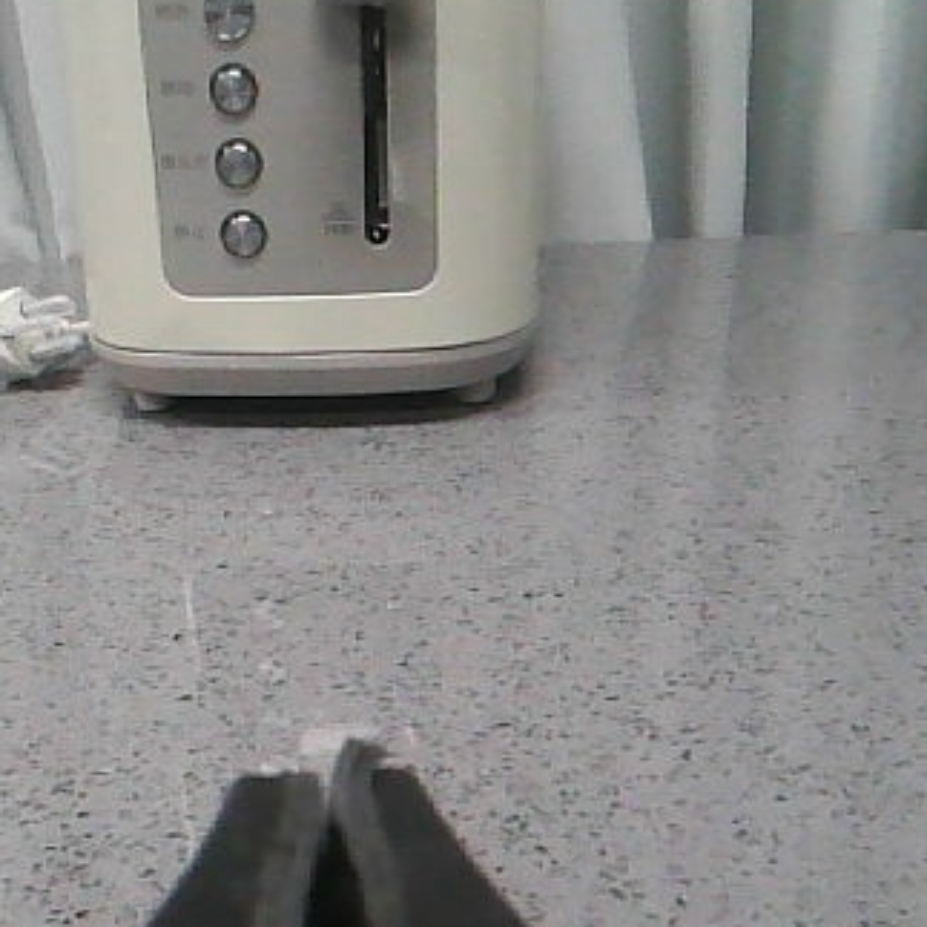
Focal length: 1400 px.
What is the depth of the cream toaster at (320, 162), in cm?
42.4
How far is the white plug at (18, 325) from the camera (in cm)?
49.1
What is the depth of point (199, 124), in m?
0.409
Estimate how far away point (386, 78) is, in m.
0.398
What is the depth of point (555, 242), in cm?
67.3
